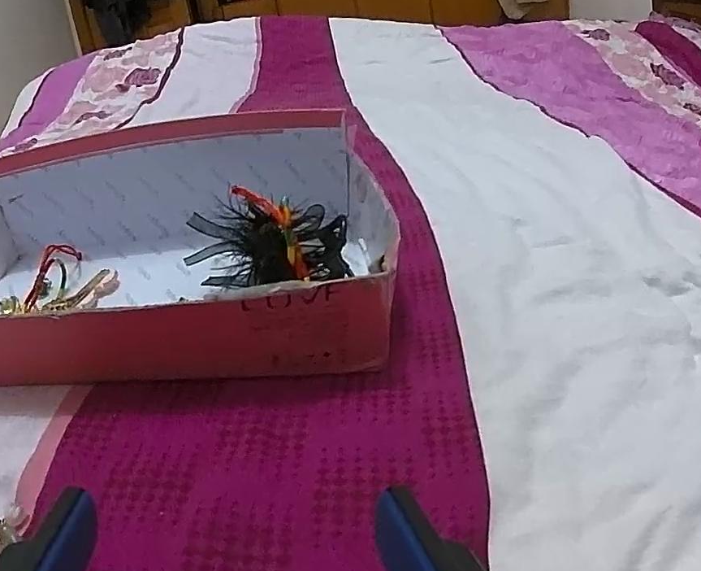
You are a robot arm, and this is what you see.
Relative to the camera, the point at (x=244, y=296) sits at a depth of 0.195 meters.
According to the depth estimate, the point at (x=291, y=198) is 0.346 meters from the camera.
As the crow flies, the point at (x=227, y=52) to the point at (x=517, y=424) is 1.146 meters.
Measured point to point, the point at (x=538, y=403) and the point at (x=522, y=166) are 0.308 meters apart.
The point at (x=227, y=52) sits 1.091 meters from the camera.
